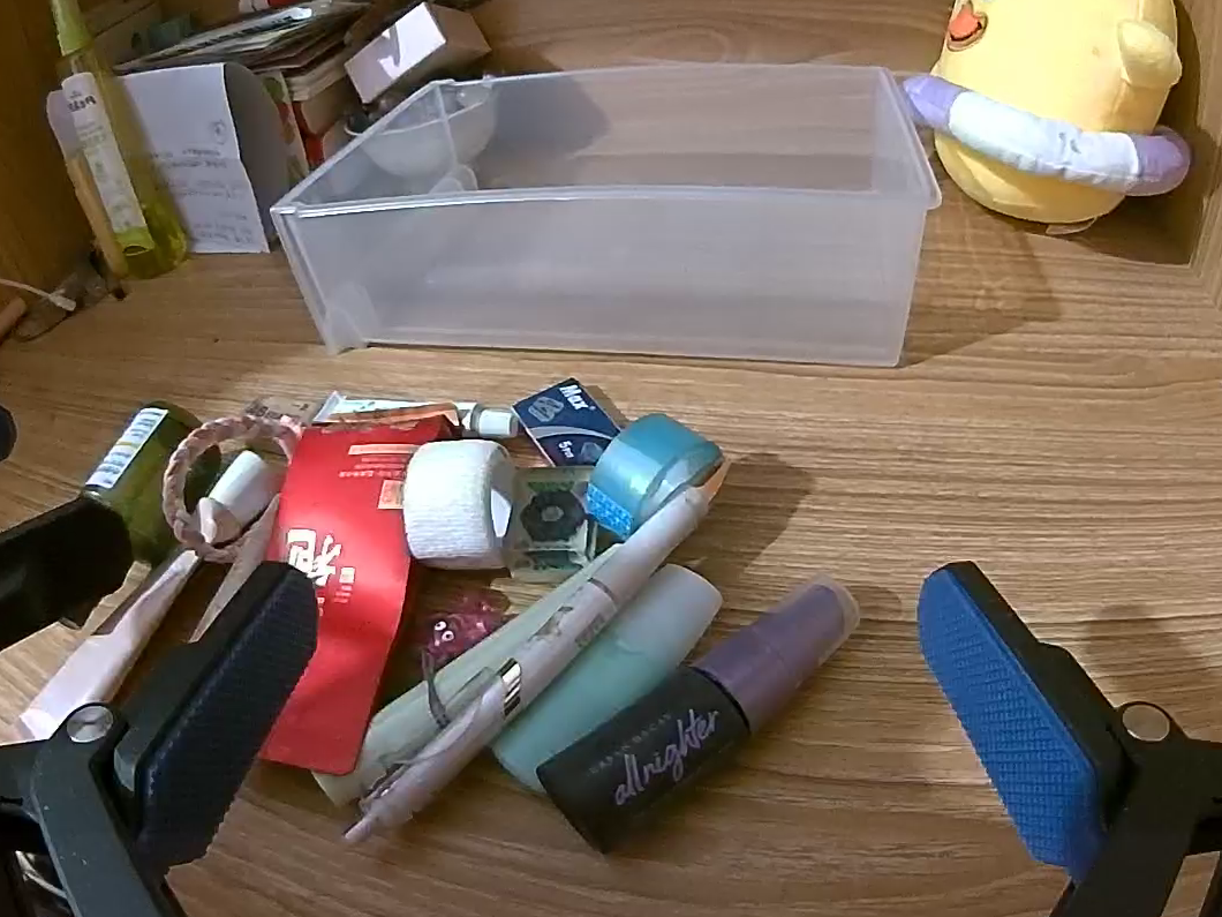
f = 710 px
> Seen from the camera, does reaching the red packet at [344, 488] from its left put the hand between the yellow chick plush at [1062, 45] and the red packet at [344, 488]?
no
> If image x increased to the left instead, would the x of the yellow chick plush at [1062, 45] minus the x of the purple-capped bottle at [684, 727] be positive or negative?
negative
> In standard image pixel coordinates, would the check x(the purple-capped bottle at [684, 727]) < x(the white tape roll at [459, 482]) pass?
no
